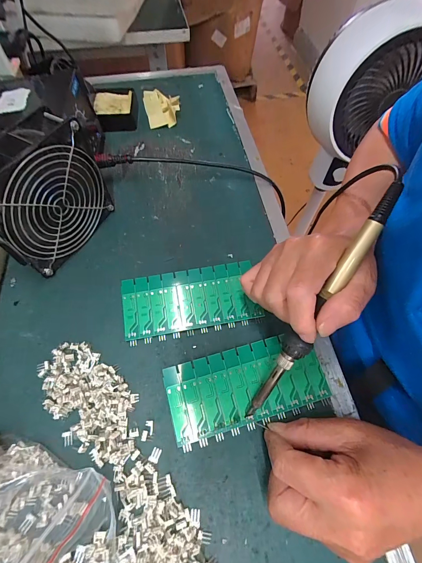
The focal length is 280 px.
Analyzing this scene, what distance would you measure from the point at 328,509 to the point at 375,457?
0.043m

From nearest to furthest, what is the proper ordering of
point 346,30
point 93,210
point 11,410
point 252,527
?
point 252,527
point 11,410
point 93,210
point 346,30

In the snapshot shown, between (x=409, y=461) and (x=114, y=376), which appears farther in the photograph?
(x=114, y=376)

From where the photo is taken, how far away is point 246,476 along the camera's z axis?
0.739ft

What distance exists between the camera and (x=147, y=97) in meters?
0.436

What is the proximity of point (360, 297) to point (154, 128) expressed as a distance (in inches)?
15.24

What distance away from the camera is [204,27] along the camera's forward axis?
1.381 m

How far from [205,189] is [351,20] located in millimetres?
433

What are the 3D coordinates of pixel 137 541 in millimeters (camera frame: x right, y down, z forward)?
(-52, 184, 198)

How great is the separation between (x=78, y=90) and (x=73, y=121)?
136 mm

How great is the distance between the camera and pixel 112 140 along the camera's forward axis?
414mm

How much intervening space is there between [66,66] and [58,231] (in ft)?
0.843

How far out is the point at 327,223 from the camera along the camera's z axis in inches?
11.18

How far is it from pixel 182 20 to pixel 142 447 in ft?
2.749

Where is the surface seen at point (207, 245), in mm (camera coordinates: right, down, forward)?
(-4, -43, 332)

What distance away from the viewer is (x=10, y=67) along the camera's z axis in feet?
1.344

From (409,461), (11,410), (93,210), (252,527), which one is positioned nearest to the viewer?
(409,461)

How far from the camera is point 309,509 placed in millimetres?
172

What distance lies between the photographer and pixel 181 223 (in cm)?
34.5

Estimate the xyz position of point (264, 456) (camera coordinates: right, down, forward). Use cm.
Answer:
(4.5, 14.5, 23.3)

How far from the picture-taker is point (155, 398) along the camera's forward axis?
0.251 metres

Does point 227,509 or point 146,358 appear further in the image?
point 146,358

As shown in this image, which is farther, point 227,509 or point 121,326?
point 121,326
